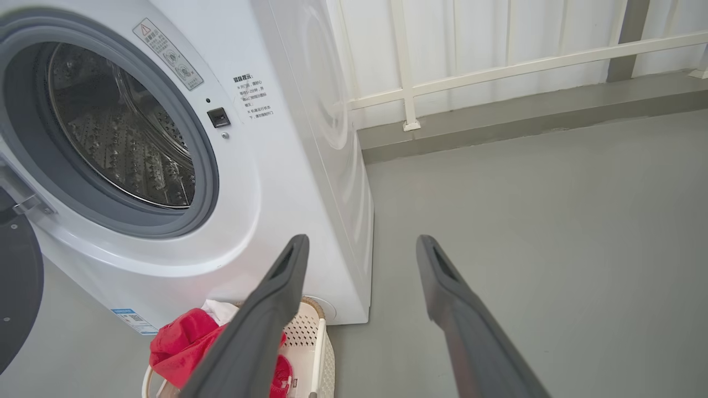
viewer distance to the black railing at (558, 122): no black railing in this image
estimated depth of the spot at (602, 320): 44.9 centimetres
